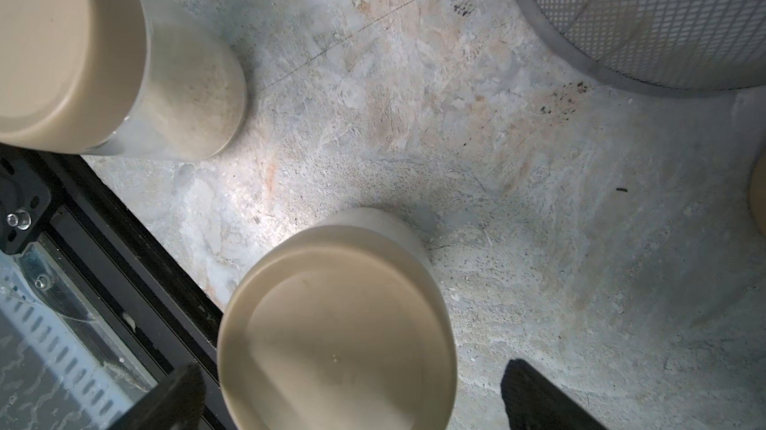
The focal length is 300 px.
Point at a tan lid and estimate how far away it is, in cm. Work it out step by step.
Location: (339, 359)
Edge pixels: (218, 354), (454, 348)
Size in pixels = sqrt((454 - 218)^2 + (354 - 348)^2) = 236 px
True size: about 7.8 cm
Depth = focal length * true size / size in pixels = 300 * 7.8 / 236 = 9.9 cm
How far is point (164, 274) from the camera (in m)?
0.235
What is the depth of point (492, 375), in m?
0.203
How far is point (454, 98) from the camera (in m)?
0.194
